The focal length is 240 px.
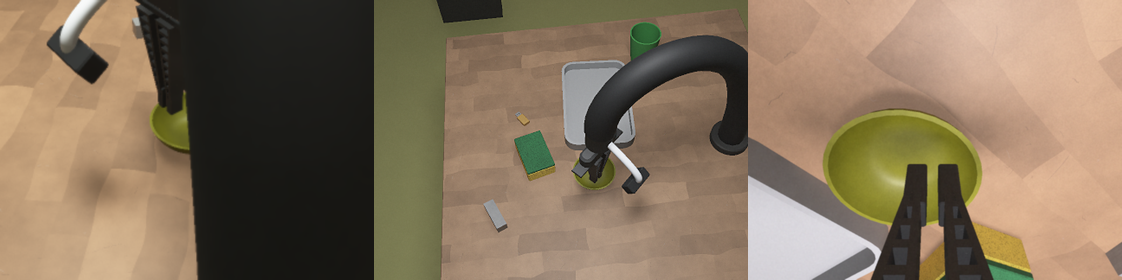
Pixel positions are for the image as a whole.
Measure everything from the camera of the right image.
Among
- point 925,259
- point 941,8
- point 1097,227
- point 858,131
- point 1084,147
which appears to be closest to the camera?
point 941,8

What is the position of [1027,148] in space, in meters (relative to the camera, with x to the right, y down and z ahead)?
(0.065, 0.006, 0.167)

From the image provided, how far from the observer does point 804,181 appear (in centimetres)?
17.6

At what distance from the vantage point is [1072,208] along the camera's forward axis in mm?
204

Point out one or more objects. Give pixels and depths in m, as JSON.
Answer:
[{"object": "sponge", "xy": [996, 253], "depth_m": 0.199}, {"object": "bowl", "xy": [885, 157], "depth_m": 0.168}]

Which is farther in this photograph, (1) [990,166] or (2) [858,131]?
(1) [990,166]

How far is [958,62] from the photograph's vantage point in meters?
0.13

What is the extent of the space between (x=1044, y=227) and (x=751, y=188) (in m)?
0.25

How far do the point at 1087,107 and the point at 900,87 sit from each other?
0.381ft

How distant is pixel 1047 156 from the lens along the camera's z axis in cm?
17.1

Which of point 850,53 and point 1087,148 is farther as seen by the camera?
point 1087,148

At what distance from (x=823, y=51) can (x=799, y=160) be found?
87mm

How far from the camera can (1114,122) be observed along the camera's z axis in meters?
0.15

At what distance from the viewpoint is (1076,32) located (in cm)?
12.4

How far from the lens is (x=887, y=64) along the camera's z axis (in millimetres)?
134

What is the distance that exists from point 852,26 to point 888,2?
0.02 metres

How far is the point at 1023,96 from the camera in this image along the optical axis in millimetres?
144

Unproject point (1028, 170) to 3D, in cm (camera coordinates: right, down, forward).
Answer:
(7.0, 2.3, 17.9)
